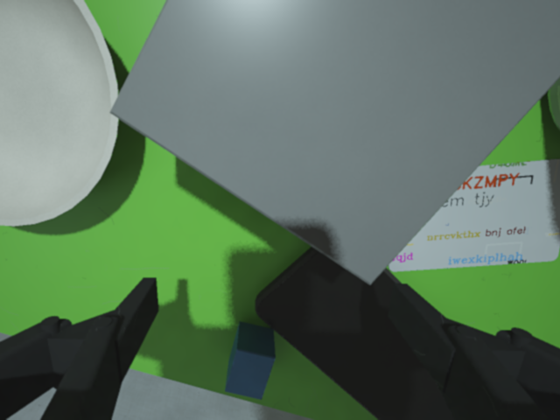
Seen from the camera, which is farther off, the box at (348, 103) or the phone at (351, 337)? The phone.
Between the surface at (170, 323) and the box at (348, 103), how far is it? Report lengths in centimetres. 15.7 cm.
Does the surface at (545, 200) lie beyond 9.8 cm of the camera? Yes.
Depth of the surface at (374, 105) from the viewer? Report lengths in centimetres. 8.2 cm.
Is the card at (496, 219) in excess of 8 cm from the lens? Yes.
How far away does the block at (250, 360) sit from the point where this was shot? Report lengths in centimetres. 15.5 cm.
